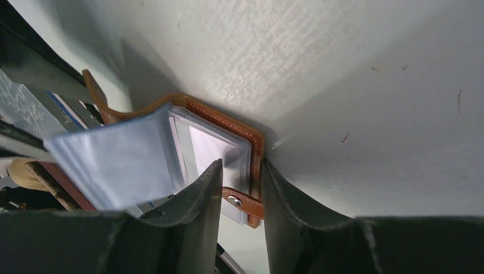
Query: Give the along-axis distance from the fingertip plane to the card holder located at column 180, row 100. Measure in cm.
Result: around 3.5 centimeters
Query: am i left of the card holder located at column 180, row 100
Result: no
